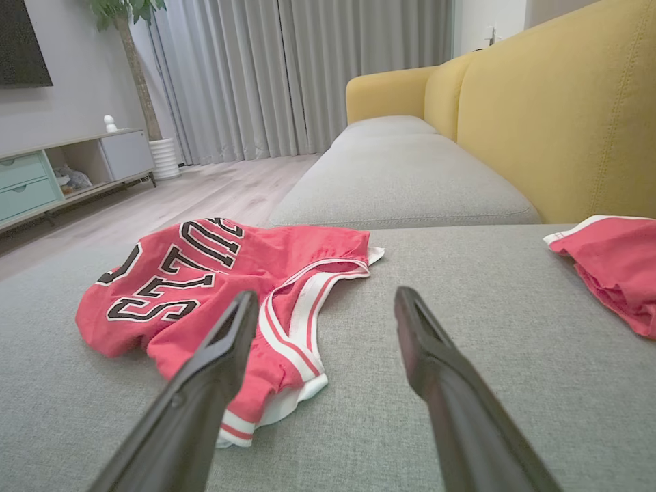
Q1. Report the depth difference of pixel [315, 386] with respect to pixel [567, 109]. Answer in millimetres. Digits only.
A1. -385

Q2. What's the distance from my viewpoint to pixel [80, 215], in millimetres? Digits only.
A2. 2435

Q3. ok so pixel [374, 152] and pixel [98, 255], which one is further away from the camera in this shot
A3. pixel [374, 152]

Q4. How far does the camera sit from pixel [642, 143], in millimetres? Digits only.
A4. 503

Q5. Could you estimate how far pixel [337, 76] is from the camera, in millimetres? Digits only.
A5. 3548

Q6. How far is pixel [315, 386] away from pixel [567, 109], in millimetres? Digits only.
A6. 667

